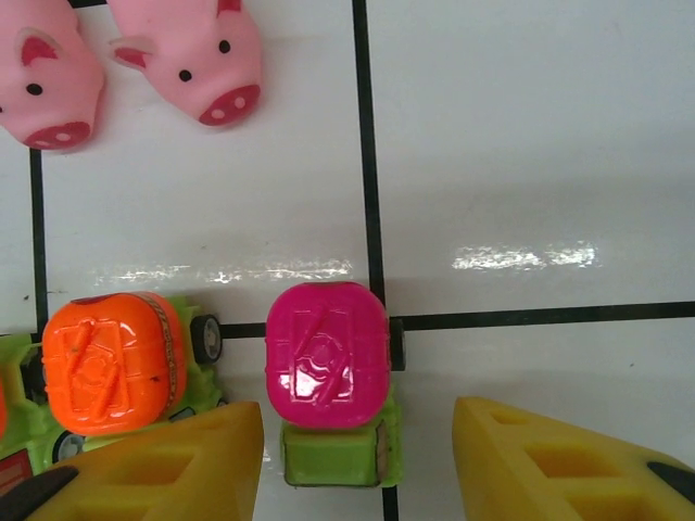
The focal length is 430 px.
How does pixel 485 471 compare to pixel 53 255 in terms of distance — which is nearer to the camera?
pixel 485 471

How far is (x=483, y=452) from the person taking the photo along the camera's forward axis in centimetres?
7.4

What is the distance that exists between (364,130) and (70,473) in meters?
0.098

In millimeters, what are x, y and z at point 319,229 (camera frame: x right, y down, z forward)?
(-7, -10, 118)

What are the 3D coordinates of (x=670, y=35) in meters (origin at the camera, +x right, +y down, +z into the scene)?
(0.082, -0.058, 0.108)

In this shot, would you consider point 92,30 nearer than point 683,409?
No

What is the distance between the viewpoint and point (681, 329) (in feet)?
0.349

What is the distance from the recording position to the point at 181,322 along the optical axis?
0.107 m

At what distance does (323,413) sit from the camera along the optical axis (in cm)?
8.7

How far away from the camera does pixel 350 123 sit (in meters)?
0.117

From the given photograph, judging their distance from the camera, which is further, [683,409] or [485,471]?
[683,409]

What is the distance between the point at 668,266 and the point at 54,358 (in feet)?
0.471

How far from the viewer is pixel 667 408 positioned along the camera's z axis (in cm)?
10.6

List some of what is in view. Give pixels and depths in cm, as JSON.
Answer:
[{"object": "magenta-topped toy", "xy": [327, 358], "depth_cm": 8.6}]

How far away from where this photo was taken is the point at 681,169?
10.7 cm

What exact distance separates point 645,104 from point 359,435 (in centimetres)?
10.8

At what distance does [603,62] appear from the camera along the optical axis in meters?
0.110

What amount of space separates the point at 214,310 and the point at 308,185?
0.145 feet
